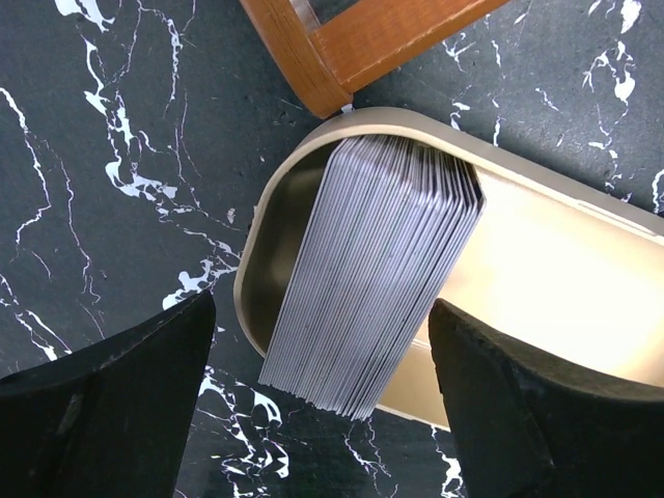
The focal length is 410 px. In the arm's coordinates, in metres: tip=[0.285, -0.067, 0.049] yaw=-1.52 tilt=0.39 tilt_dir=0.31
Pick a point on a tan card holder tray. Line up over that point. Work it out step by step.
Tan card holder tray: at (558, 269)
Where the gripper would land: (319, 303)
Offset right in the image ≈ 0.095 m
Offset up in the image ≈ 0.002 m
Image right, in the arm's axes = (cos(yaw), sin(yaw)) = (cos(-1.52), sin(-1.52)) = (0.051, -0.999)
Image up, in the arm's axes = (-sin(yaw), cos(yaw)) = (0.999, 0.051)
Move = offset right × image right + offset up × image up = 0.095 × (0.051, -0.999) + 0.002 × (0.999, 0.051) = (0.007, -0.095) m
New position = tip + move = (0.285, -0.067) + (0.007, -0.095) = (0.292, -0.162) m
Length of the move = √(0.007² + (-0.095)²) = 0.095 m
Lined up before the move (within 0.02 m)? 0.095 ≥ 0.02, so no
